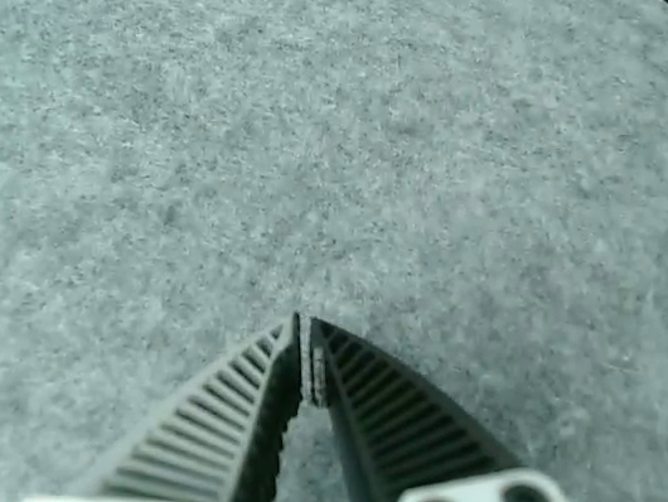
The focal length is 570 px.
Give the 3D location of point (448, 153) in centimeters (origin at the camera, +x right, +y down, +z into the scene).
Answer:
(3.3, -2.8, 16.1)

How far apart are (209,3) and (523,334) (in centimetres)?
12.7

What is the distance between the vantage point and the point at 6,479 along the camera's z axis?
0.133 meters

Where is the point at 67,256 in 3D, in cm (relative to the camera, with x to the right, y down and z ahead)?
(-6.6, 0.1, 14.3)

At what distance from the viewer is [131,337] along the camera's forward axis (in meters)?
0.140

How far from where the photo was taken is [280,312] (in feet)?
0.476

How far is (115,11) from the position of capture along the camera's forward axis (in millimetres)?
158

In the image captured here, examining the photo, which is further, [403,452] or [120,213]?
[120,213]

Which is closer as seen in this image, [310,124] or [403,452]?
[403,452]

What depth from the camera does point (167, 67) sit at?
156 mm

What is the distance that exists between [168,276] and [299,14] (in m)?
0.084

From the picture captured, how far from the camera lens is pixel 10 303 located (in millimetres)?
141

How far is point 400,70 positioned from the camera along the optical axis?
0.165 m

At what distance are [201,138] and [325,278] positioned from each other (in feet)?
0.164

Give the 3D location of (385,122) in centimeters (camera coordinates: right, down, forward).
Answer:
(1.5, -3.6, 16.1)

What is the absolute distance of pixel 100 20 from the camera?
0.157 meters

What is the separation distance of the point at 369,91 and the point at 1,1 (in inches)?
4.06

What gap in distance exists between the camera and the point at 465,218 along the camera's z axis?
158mm

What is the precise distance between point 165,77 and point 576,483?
0.150 metres

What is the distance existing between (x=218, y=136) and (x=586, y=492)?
131mm

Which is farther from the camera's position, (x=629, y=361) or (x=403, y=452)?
(x=629, y=361)
